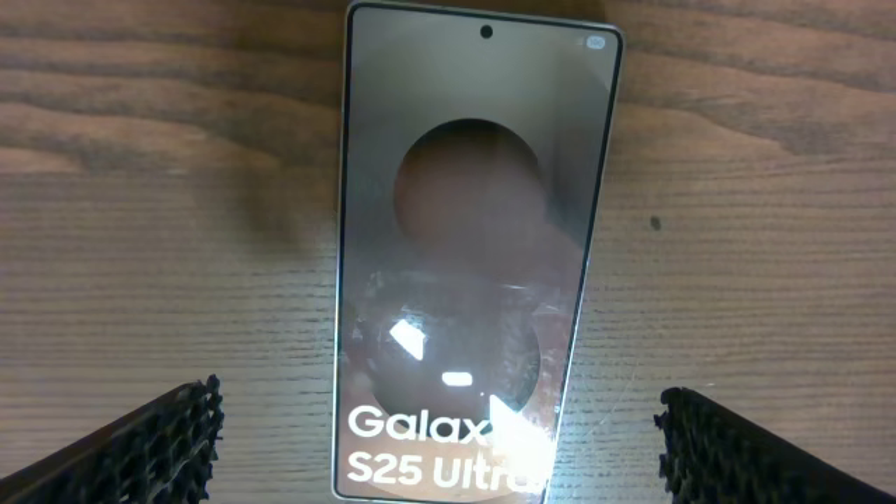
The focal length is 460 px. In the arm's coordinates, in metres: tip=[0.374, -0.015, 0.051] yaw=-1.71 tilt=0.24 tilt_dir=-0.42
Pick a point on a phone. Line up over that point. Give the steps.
Phone: pixel (480, 88)
Where the gripper would land: (437, 323)
Gap right in the picture ≈ 0.012 m
Gap up in the picture ≈ 0.071 m
Picture right, in the arm's axes = (cos(yaw), sin(yaw)) = (cos(-1.71), sin(-1.71)) = (-0.139, -0.990)
Picture up, in the arm's axes = (-sin(yaw), cos(yaw)) = (0.990, -0.139)
Move = gap right * picture right + gap up * picture up = 0.012 * (-0.139, -0.990) + 0.071 * (0.990, -0.139) = (0.069, -0.022) m
Goal = tip + move = (0.374, -0.015) + (0.069, -0.022) = (0.443, -0.037) m
Distance to move = sqrt(0.069^2 + (-0.022)^2) = 0.072 m
Lined up before the move (within 0.02 m)? 0.072 >= 0.02, so no
